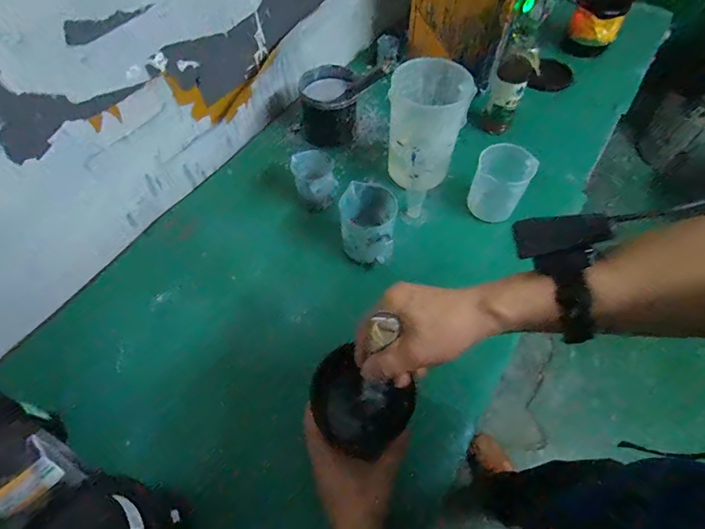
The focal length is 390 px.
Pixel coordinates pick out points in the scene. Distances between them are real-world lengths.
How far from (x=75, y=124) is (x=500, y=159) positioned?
0.680 metres

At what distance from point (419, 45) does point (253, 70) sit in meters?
0.428

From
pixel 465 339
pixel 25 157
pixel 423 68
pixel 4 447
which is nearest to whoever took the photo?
pixel 465 339

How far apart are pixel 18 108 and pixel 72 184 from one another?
141 millimetres

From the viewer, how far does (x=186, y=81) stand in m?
0.678

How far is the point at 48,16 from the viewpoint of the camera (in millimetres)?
488

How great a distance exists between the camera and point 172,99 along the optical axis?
2.195 feet

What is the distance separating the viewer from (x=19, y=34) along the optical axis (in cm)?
47.0

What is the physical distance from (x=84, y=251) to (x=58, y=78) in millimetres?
313

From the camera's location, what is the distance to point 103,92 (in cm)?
57.6

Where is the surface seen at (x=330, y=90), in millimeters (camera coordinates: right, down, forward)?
(-46, -364, 809)

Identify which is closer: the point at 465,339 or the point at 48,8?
the point at 465,339

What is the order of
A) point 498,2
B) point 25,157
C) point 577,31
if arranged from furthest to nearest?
point 577,31 > point 498,2 > point 25,157

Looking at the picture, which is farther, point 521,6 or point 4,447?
point 521,6

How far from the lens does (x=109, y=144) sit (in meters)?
0.620

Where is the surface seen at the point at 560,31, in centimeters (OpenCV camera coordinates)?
(56.5, -63.3, 104.9)

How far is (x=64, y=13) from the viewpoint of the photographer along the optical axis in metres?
0.500

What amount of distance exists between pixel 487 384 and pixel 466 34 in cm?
77.1

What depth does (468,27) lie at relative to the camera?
858 millimetres

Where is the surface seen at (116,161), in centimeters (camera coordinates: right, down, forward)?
(-39.5, -17.2, 64.7)

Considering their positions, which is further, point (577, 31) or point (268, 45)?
point (577, 31)

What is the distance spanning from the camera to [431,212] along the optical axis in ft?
2.413

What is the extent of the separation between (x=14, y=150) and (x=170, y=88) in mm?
246
